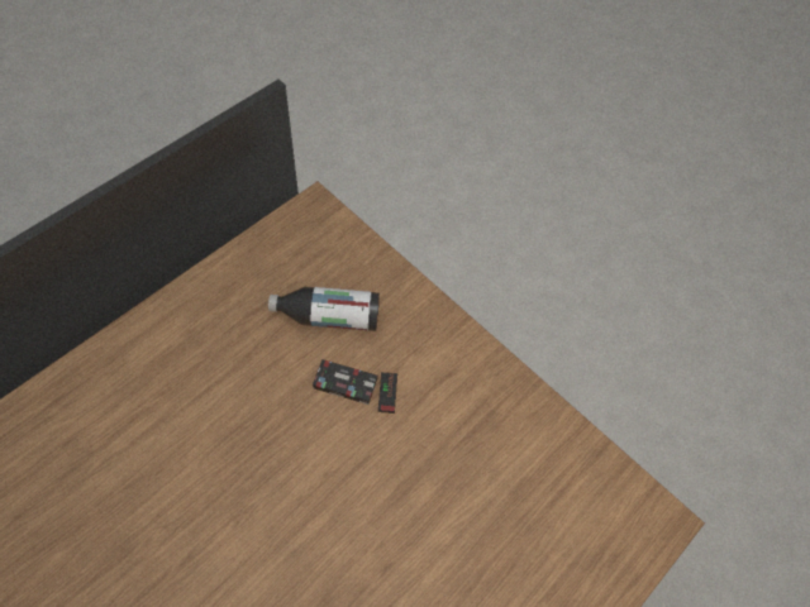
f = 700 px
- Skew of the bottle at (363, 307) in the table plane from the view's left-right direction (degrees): 4 degrees
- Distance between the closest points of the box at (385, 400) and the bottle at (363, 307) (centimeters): 7.3 centimetres
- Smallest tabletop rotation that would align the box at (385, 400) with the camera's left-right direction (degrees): 86 degrees
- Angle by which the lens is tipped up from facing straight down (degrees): 30 degrees
